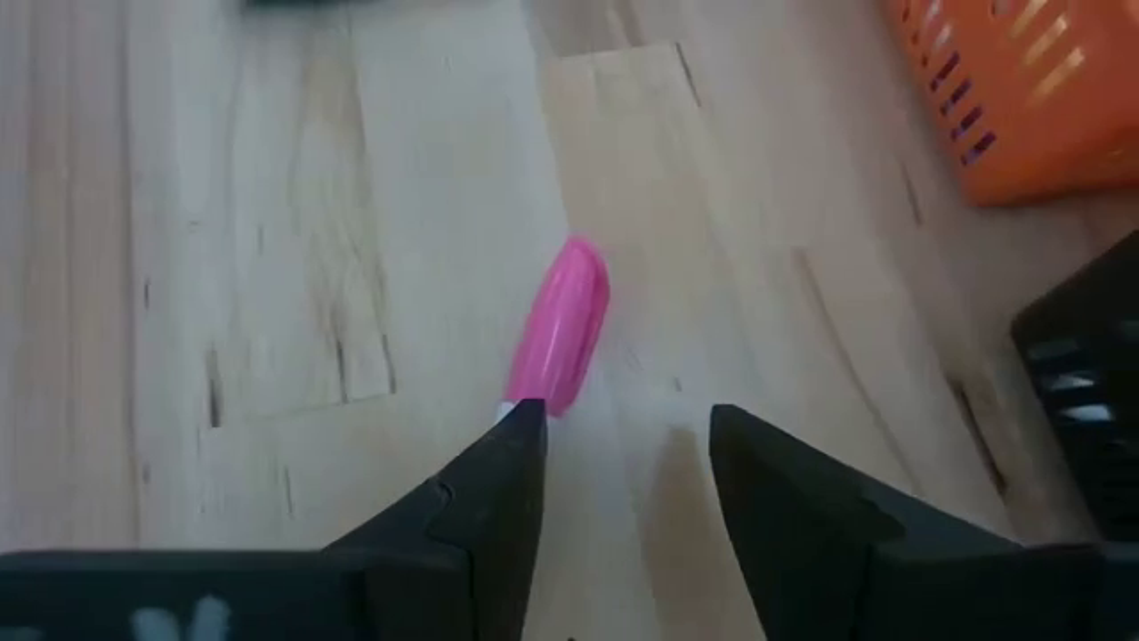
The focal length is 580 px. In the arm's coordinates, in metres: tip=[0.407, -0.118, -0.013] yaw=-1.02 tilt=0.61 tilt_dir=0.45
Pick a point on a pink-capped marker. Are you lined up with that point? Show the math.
Pink-capped marker: at (572, 303)
Spot straight below the gripper: (627, 420)
Gap right in the picture: about -0.011 m
Gap up in the picture: about 0.020 m
Picture right, in the arm's axes = (cos(yaw), sin(yaw)) = (cos(-1.02), sin(-1.02)) = (0.523, -0.852)
Picture up, in the arm's axes = (-sin(yaw), cos(yaw)) = (0.852, 0.523)
Move = gap right * picture right + gap up * picture up = -0.011 * (0.523, -0.852) + 0.020 * (0.852, 0.523) = (0.011, 0.020) m
Target = tip + move = (0.407, -0.118) + (0.011, 0.020) = (0.418, -0.098) m
Distance to move = sqrt(0.011^2 + 0.020^2) = 0.023 m
Lined up (within 0.02 m)? 0.023 >= 0.02, so no
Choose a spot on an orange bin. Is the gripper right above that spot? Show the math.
Orange bin: at (1038, 125)
Spot straight below the gripper: (627, 420)
Gap right in the picture: about 0.075 m
Gap up in the picture: about 0.054 m
Picture right, in the arm's axes = (cos(yaw), sin(yaw)) = (cos(-1.02), sin(-1.02)) = (0.523, -0.852)
Picture up, in the arm's axes = (-sin(yaw), cos(yaw)) = (0.852, 0.523)
Move = gap right * picture right + gap up * picture up = 0.075 * (0.523, -0.852) + 0.054 * (0.852, 0.523) = (0.085, -0.036) m
Target = tip + move = (0.407, -0.118) + (0.085, -0.036) = (0.492, -0.154) m
Distance to move = sqrt(0.085^2 + (-0.036)^2) = 0.092 m
Lined up (within 0.02 m)? 0.092 >= 0.02, so no
